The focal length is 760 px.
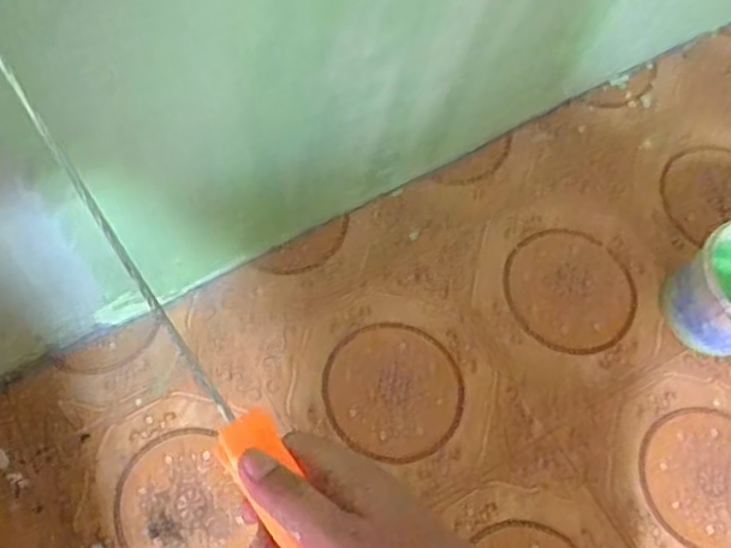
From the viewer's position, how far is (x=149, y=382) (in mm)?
1325

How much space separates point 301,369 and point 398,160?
0.430 m

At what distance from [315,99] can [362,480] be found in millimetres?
820

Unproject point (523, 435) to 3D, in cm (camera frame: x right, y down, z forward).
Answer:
(27.0, 28.2, 139.1)

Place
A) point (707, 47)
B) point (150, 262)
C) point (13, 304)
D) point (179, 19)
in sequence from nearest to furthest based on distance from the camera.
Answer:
point (179, 19), point (13, 304), point (150, 262), point (707, 47)

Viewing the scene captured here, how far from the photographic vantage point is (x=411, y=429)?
137.3cm

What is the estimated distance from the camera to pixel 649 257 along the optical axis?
1.559 meters

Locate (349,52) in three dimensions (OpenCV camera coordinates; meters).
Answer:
(-0.027, -0.306, 1.043)

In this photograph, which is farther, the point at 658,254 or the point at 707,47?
the point at 707,47

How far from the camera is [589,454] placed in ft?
4.542

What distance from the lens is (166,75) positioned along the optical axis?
844 millimetres

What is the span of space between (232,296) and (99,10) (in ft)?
2.461

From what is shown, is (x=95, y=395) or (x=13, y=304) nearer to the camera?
(x=13, y=304)

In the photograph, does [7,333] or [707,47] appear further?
[707,47]

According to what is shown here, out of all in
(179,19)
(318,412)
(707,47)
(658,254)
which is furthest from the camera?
(707,47)

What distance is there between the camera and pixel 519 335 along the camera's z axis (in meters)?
1.450

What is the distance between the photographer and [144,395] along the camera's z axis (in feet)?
4.313

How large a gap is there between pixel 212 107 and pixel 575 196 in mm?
897

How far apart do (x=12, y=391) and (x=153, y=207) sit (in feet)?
1.582

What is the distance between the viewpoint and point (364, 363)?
1402 mm

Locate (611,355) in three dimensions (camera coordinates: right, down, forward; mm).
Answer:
(437, 144, 1447)

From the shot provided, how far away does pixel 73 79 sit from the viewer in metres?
0.759

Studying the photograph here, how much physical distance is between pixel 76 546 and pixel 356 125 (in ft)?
2.674
